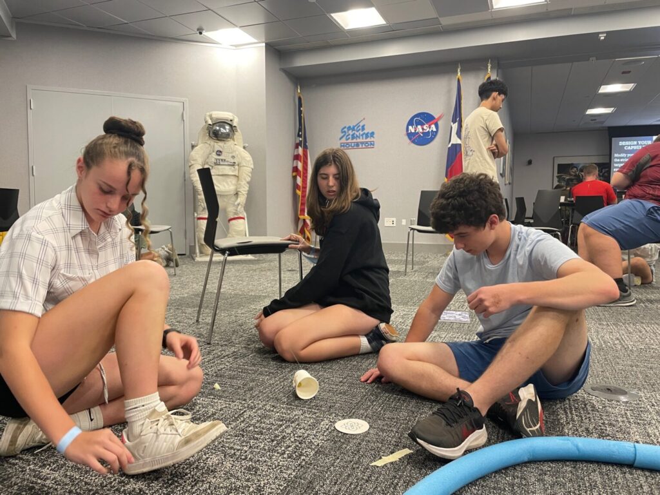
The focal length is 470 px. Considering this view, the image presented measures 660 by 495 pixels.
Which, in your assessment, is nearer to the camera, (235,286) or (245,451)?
(245,451)

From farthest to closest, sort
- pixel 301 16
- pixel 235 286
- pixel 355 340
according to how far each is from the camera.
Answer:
pixel 301 16 > pixel 235 286 > pixel 355 340

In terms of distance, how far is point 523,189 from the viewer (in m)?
12.6

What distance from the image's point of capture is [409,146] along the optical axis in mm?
6219

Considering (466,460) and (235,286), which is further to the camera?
(235,286)

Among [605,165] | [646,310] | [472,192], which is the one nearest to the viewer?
[472,192]

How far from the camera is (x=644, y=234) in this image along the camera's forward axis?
2889mm

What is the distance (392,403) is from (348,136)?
5.48 m

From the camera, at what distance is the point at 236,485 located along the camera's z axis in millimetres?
1008

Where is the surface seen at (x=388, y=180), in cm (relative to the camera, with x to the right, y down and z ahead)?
(78, -89, 636)

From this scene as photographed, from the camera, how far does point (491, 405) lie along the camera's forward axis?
124cm

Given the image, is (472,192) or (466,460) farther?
(472,192)

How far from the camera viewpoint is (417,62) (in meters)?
5.98

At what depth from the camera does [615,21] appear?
4.84 m

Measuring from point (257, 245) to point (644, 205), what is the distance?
2.39 metres

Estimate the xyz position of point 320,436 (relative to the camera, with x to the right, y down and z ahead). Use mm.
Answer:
(-24, 494, 1243)

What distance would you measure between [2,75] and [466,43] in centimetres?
504

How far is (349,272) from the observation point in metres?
1.94

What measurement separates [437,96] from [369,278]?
4.75m

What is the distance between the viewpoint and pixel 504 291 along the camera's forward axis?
117cm

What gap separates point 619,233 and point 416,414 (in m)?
2.26

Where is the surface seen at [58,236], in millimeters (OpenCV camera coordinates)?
(-576, -24, 1007)

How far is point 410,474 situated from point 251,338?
1313 millimetres
